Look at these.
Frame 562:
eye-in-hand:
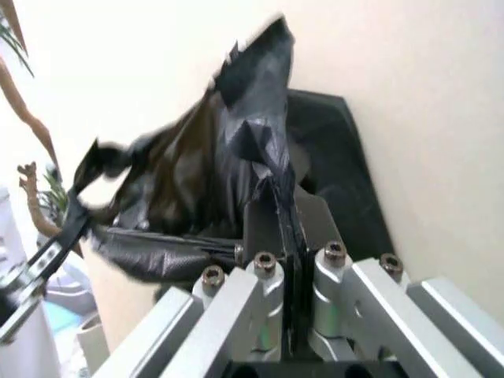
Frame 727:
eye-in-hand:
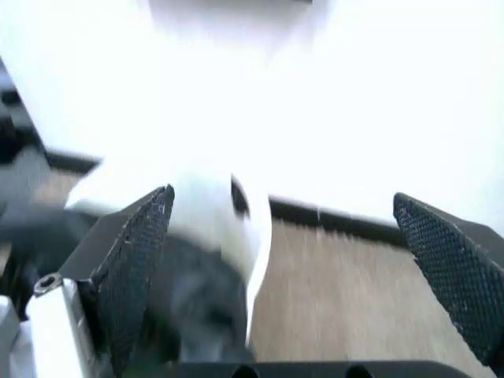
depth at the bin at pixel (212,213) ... 42.7 cm
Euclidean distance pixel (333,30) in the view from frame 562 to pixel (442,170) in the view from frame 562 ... 22.0 cm
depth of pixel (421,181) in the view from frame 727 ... 50.7 cm
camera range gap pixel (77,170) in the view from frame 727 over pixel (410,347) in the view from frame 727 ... 24.6 cm
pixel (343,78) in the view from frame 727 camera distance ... 44.5 cm
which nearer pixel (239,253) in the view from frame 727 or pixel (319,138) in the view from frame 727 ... pixel (239,253) in the view from frame 727
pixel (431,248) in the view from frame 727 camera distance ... 9.8 cm
